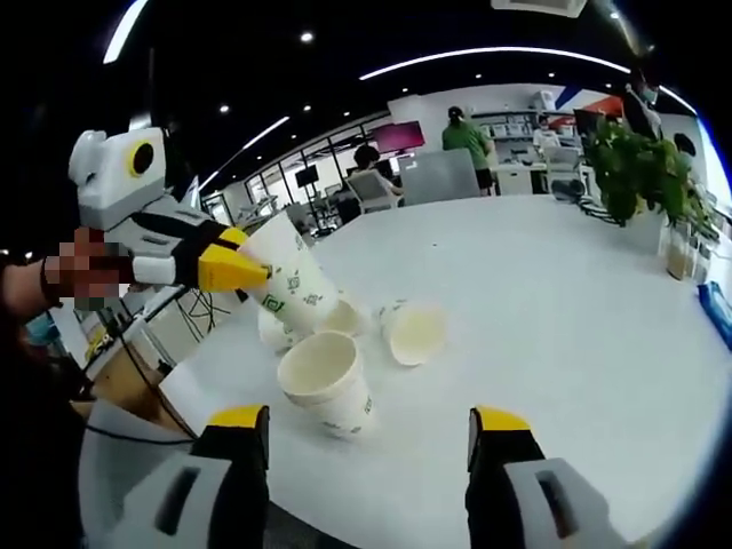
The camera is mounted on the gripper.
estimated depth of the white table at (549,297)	291 mm
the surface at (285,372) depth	195 mm
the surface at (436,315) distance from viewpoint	273 mm
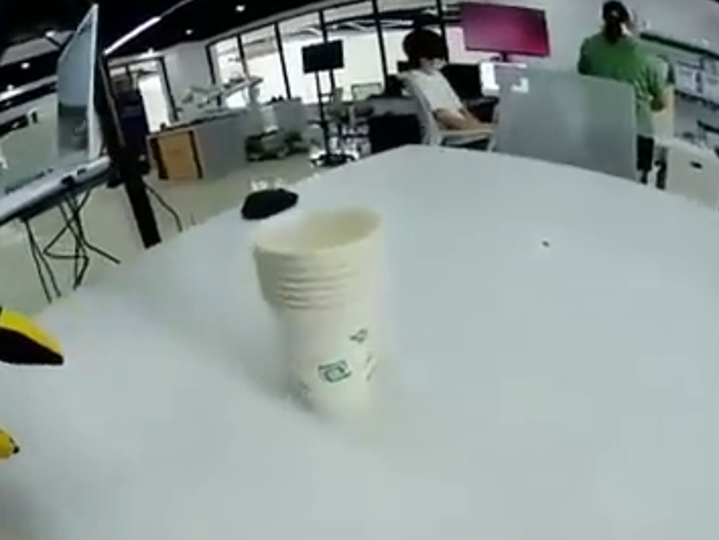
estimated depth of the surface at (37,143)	4099 mm
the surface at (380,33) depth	4630 mm
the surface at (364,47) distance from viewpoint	4742 mm
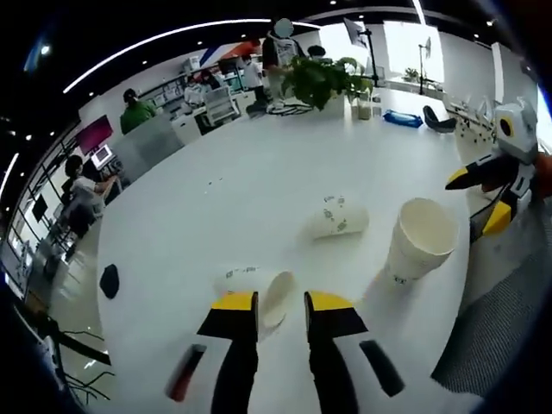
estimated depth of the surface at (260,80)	3297 mm
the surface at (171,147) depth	1016 mm
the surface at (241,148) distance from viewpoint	618 mm
